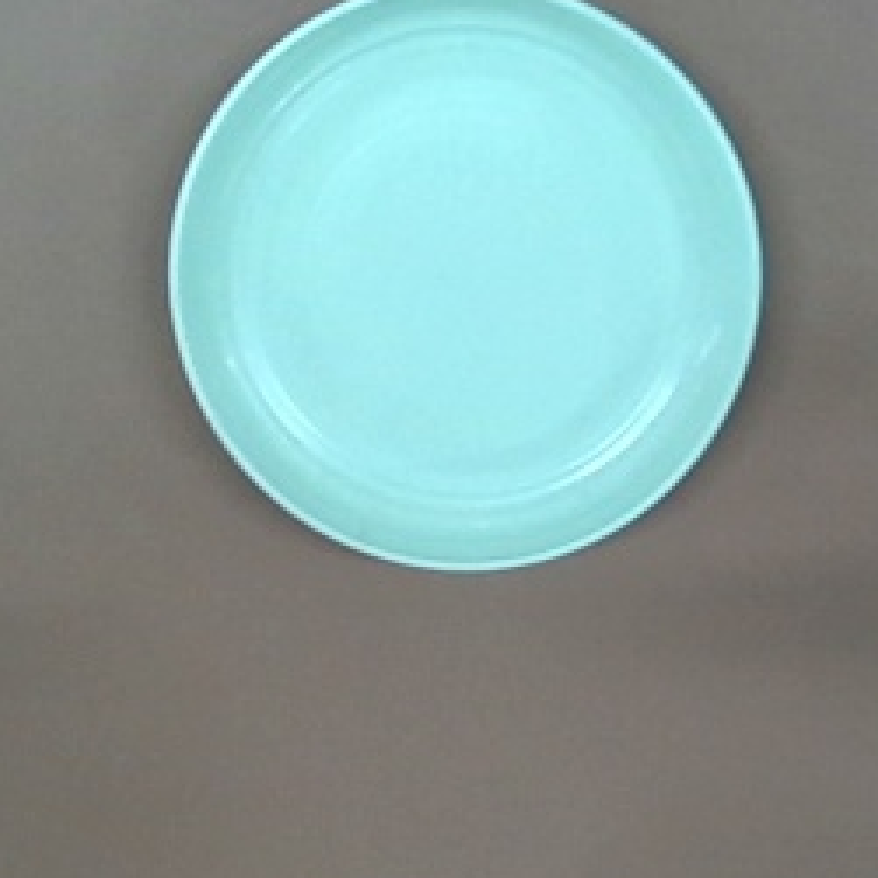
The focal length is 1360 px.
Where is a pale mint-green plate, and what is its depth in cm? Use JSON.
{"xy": [470, 243], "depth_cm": 47.1}
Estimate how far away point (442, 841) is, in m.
0.554
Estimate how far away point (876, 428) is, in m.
0.497
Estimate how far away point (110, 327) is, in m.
0.486
